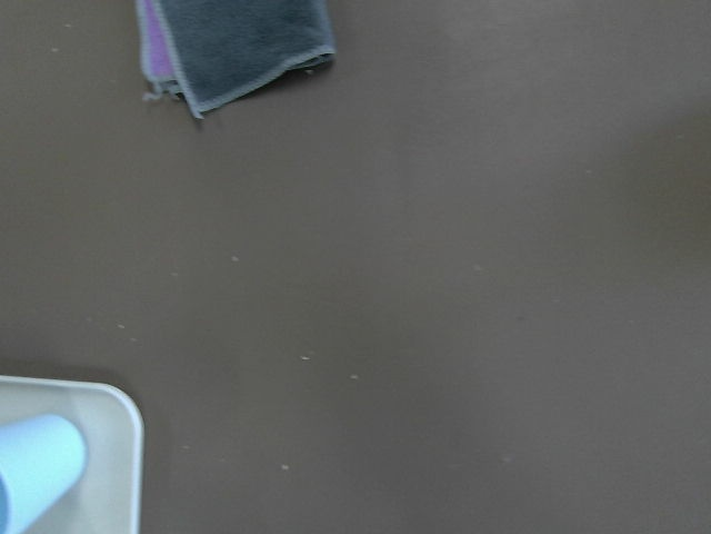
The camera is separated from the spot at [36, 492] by 28.8 centimeters.
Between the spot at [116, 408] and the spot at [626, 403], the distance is 32.8 centimeters.
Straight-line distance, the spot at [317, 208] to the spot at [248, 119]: 7.2 centimeters.
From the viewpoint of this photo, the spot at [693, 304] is 31.5 centimeters away.
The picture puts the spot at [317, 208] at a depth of 32.8 centimeters.
